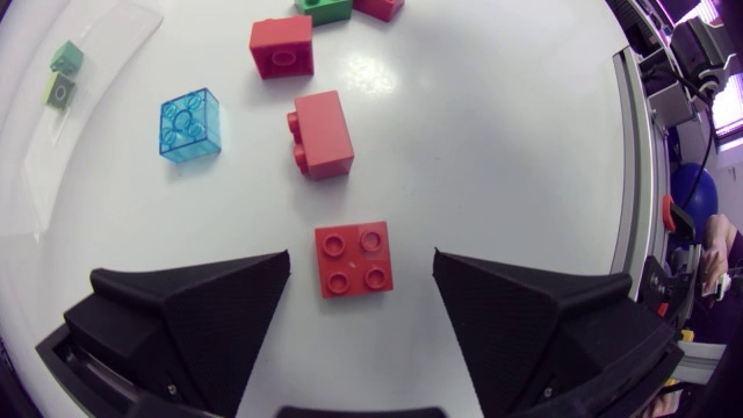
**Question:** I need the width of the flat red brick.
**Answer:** 3.1 cm

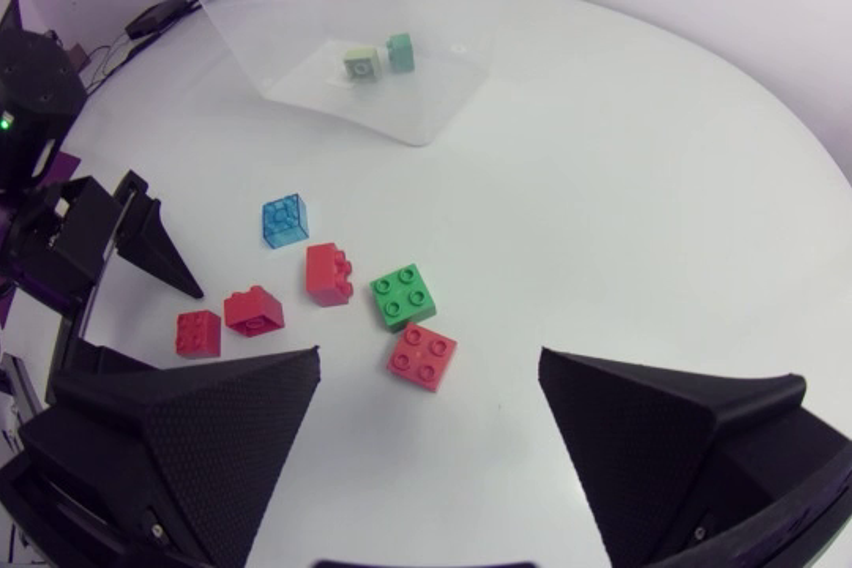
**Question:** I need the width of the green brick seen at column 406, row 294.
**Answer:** 3.3 cm

